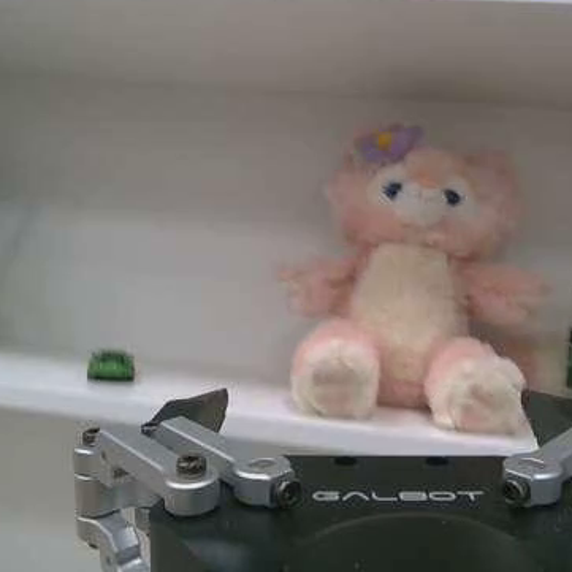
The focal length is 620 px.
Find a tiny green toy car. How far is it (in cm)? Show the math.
Position in the image: (108, 365)
Opposite edges: (89, 365), (133, 365)
Span in pixels = 133 - 89 = 44 px
Real span: about 3.7 cm
Depth = focal length * real span / span in pixels = 620 * 3.7 / 44 = 52.1 cm
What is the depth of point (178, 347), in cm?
71.9
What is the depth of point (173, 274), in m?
0.72
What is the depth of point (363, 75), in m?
0.64
